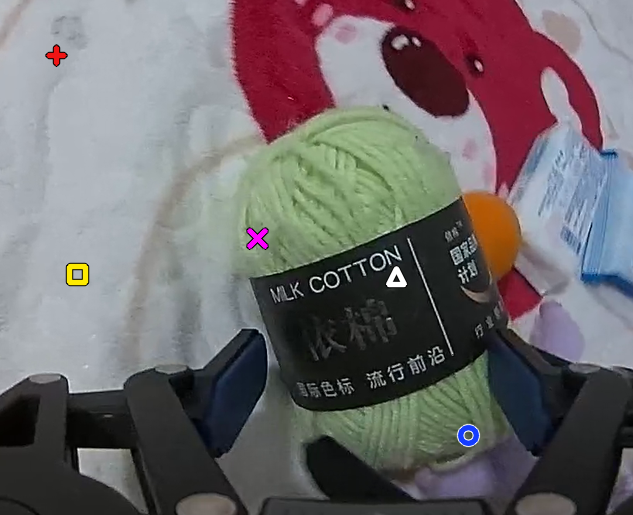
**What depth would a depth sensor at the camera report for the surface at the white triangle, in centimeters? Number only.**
14

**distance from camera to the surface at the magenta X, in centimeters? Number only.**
15

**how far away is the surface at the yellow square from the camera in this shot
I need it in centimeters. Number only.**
17

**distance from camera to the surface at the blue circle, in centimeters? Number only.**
14

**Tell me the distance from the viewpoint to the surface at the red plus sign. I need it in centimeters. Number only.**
19

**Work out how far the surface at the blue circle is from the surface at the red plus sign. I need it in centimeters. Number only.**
19

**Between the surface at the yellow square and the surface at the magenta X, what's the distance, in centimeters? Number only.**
6

